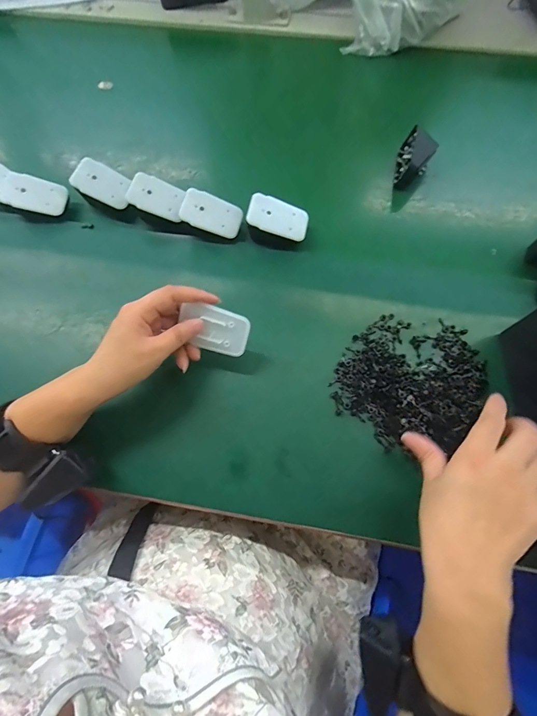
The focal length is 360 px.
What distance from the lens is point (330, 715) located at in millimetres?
327

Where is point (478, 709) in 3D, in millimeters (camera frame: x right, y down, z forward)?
(132, 221, 228)

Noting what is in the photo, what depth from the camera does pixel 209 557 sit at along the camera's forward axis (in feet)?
1.16

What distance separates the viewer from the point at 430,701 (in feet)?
0.79

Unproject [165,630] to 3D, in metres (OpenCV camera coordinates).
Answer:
(-0.067, 0.177, 0.235)

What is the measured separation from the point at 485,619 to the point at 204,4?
2.703 feet

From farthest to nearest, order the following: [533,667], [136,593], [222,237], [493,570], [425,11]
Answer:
[533,667] > [425,11] > [222,237] > [136,593] > [493,570]

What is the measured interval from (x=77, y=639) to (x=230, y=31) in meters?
0.77

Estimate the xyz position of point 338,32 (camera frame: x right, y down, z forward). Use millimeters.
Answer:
(107, -501, 557)

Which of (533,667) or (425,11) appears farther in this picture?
(533,667)

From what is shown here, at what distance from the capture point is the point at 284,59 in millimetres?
644

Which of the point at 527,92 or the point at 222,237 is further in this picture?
the point at 527,92

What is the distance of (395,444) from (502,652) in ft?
0.54

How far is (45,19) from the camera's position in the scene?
0.59 meters

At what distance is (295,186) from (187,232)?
1.750ft

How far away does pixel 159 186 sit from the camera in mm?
426

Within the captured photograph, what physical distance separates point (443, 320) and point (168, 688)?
0.39 metres

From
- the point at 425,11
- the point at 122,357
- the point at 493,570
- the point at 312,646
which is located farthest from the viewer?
the point at 425,11

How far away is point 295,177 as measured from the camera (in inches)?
33.92

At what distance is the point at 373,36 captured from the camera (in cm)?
51.4

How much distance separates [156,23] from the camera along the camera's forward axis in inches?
22.62

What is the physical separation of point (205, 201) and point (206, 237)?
0.04 meters

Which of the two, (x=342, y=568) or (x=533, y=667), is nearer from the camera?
(x=342, y=568)
